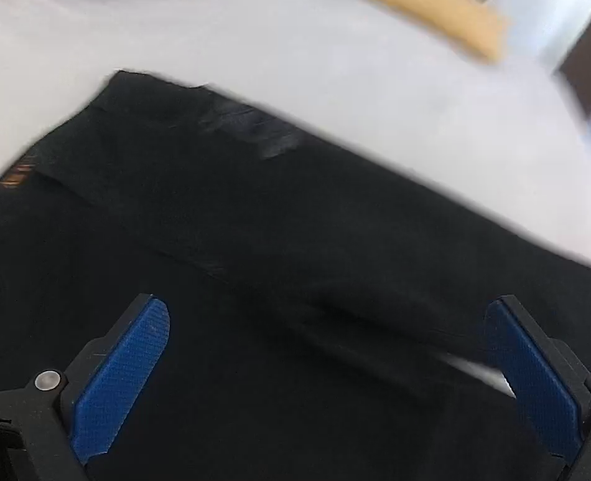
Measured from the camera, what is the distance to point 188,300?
0.934ft

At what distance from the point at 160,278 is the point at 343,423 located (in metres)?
0.176

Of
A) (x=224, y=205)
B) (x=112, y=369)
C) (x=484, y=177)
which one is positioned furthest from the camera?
(x=484, y=177)

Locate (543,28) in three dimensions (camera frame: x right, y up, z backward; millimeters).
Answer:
(2367, 1984, -2709)

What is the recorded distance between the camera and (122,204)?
30.6cm

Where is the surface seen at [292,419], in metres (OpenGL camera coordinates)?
(-0.005, -0.130, -0.258)

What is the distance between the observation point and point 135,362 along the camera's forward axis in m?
0.095

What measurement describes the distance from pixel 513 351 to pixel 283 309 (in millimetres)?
229

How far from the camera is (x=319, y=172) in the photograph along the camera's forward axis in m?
0.407

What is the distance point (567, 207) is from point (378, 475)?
549mm

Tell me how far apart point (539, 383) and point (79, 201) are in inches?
12.92

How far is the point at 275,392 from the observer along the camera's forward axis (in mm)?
266

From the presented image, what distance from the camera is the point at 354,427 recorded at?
0.870ft

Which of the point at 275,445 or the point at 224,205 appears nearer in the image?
the point at 275,445

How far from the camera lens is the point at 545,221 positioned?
0.494 m

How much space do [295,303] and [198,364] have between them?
0.306 feet

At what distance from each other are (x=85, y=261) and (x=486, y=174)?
0.525 metres

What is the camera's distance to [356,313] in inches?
12.49

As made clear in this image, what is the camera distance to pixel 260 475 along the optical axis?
22.7 centimetres

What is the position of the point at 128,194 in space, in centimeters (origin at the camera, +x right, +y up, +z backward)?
(-14.7, 3.6, -31.4)

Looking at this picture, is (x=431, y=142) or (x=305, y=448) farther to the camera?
(x=431, y=142)

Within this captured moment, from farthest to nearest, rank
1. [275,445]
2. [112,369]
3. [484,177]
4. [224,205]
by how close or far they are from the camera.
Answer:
[484,177] → [224,205] → [275,445] → [112,369]

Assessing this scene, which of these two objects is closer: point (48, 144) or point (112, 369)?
point (112, 369)
